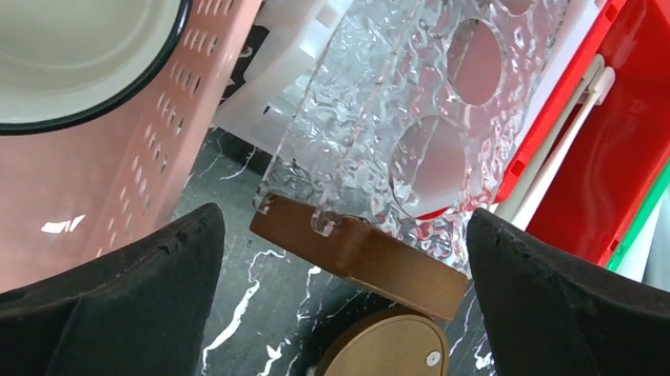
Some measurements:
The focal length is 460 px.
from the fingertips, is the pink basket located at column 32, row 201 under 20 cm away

yes

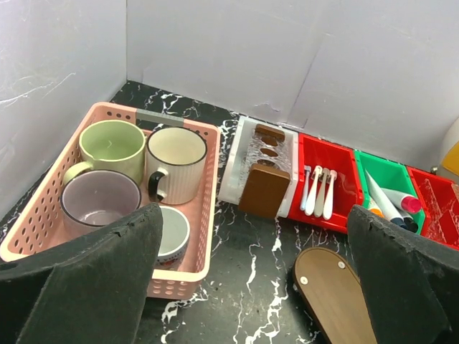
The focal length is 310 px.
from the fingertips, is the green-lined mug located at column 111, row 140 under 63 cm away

yes

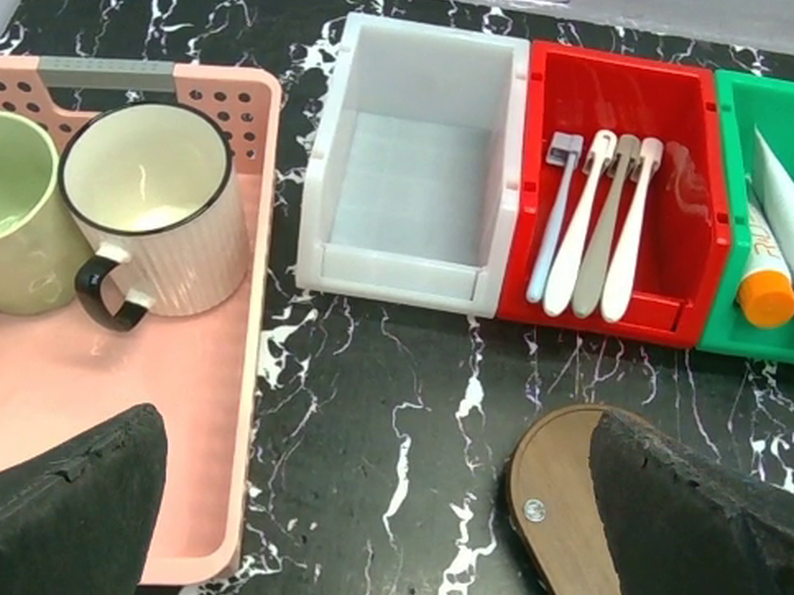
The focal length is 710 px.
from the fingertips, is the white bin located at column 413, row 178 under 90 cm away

yes

